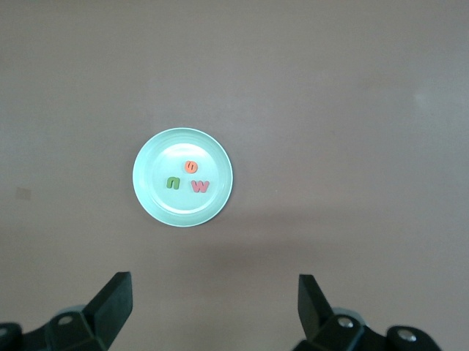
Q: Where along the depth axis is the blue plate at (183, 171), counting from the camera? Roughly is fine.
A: Roughly 58 centimetres.
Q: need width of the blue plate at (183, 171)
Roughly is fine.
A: Roughly 20 centimetres.
